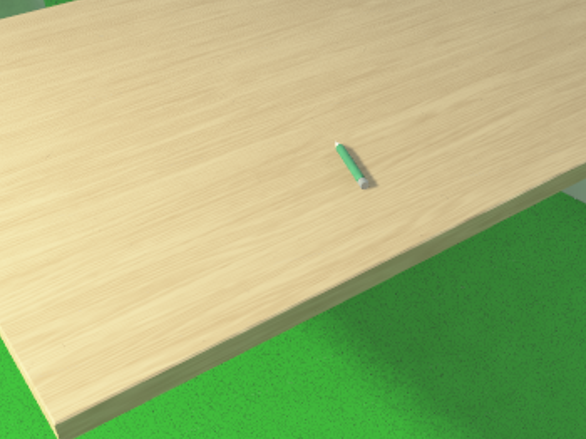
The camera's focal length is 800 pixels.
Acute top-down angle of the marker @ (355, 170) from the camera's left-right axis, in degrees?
76 degrees
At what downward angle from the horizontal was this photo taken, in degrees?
34 degrees
